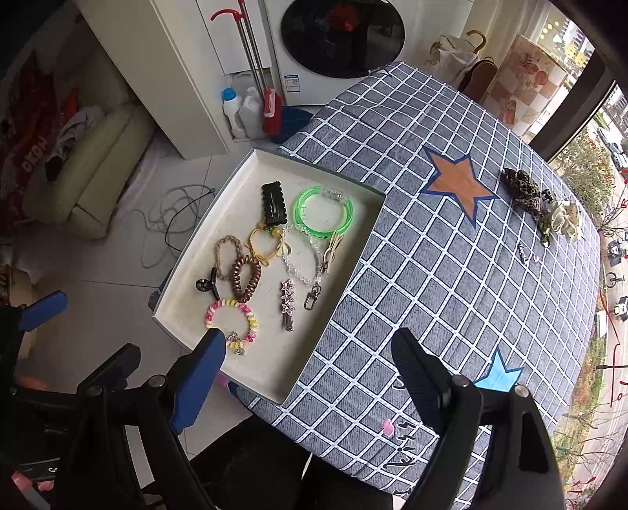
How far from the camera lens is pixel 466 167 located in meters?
0.335

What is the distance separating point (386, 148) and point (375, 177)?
0.221ft

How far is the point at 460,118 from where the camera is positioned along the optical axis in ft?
1.202

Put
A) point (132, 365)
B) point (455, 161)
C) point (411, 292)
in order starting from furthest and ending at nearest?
1. point (455, 161)
2. point (411, 292)
3. point (132, 365)

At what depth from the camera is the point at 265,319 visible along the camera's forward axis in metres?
0.297

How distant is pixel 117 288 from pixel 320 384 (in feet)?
3.869

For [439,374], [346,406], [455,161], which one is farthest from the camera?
[455,161]

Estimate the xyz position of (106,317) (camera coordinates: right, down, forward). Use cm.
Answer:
(-104.1, 25.6, 91.0)

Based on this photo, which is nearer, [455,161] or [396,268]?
[396,268]

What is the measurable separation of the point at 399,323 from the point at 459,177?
0.269 m

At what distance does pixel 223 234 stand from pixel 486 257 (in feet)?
1.308

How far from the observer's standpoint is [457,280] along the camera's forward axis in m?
0.293

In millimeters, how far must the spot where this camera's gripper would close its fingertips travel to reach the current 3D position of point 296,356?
170

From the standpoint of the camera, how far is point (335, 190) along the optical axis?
0.319m

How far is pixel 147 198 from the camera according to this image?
104.6cm

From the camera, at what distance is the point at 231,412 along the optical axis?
779 mm

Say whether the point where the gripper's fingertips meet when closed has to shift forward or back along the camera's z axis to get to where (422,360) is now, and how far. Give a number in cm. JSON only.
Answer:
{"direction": "back", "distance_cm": 4.4}

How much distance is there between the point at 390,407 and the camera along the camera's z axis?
0.856ft

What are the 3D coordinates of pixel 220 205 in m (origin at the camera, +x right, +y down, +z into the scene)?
(-0.127, -0.091, 0.329)

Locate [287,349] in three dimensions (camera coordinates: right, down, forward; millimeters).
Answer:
(-24, 101, 287)

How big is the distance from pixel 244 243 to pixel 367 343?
0.211m

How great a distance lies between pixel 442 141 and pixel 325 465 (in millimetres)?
583

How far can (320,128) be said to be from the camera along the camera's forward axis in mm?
361

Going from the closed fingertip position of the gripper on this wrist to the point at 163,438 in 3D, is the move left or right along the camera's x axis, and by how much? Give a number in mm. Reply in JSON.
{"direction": "left", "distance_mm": 45}

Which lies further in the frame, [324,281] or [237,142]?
[237,142]

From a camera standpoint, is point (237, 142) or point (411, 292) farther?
point (237, 142)

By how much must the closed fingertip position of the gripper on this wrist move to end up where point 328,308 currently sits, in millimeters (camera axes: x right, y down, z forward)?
(24, 13, 162)
